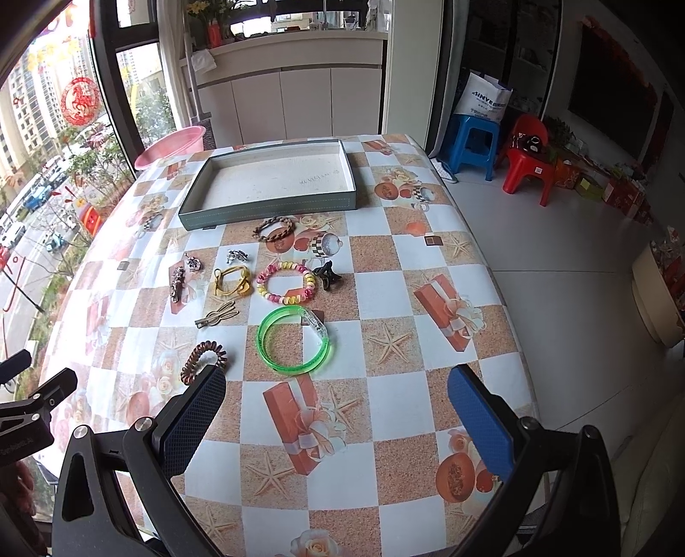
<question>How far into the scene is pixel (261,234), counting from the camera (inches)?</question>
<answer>Approximately 14.8 inches.</answer>
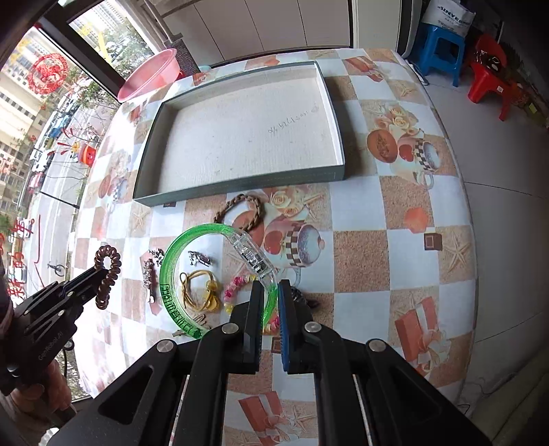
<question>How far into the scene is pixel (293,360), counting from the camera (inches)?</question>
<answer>Approximately 2.4 inches.</answer>
